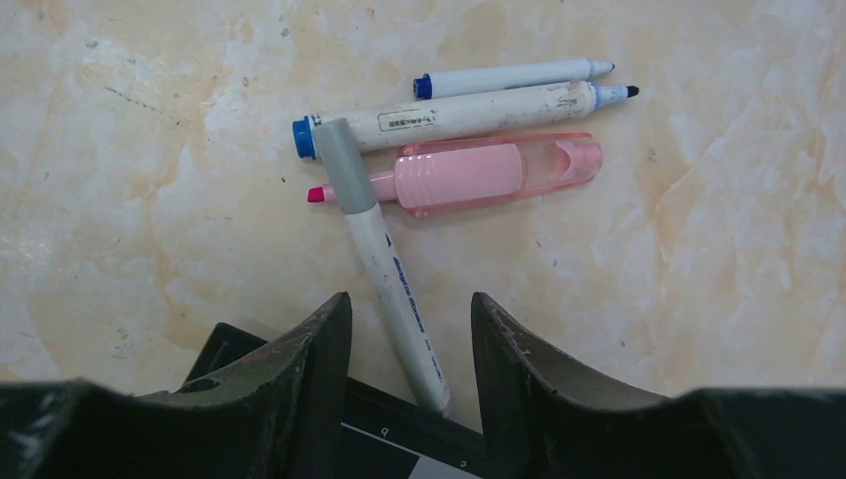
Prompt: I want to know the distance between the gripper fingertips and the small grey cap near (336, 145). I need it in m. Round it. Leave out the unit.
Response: 0.06

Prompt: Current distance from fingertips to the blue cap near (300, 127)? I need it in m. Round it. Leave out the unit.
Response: 0.07

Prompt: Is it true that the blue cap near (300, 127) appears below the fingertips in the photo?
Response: no

